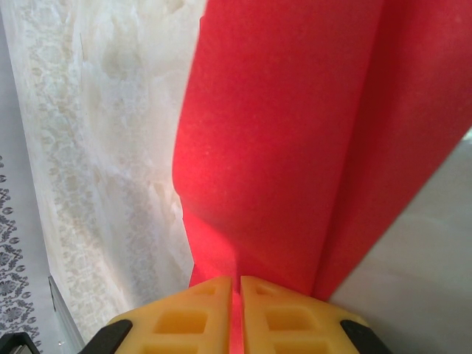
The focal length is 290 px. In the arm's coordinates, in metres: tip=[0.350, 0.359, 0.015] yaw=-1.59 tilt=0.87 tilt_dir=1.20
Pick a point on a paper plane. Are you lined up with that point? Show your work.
Paper plane: at (281, 133)
Going straight down, the gripper lands at: (249, 284)
Offset right in the image ≈ 0.015 m
Offset up in the image ≈ 0.049 m
Image right, in the arm's axes = (cos(yaw), sin(yaw)) = (cos(-1.59), sin(-1.59)) = (-0.019, -1.000)
Image up, in the arm's axes = (-sin(yaw), cos(yaw)) = (1.000, -0.019)
Move = offset right · image right + offset up · image up = 0.015 · (-0.019, -1.000) + 0.049 · (1.000, -0.019) = (0.049, -0.016) m
New position = tip + move = (0.350, 0.359) + (0.049, -0.016) = (0.399, 0.343) m
Length of the move = √(0.049² + (-0.016)²) = 0.052 m
Lined up (within 0.02 m)? 0.052 ≥ 0.02, so no
